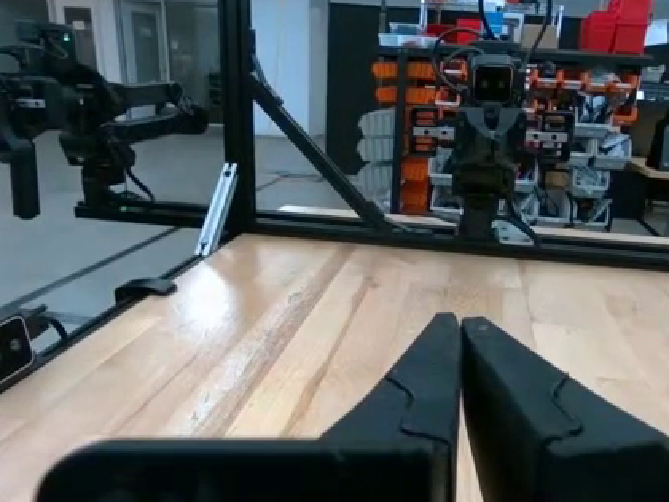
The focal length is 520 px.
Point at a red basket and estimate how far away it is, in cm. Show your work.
Location: (631, 3)
Edges: (609, 7), (650, 7)
Span in pixels = 650 − 609 = 41 px
Real span ≈ 14.7 cm
Depth = focal length × real span / span in pixels = 520 × 14.7 / 41 = 186.4 cm
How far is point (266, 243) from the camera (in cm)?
74.5
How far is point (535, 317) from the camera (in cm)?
56.3
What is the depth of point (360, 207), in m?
0.768
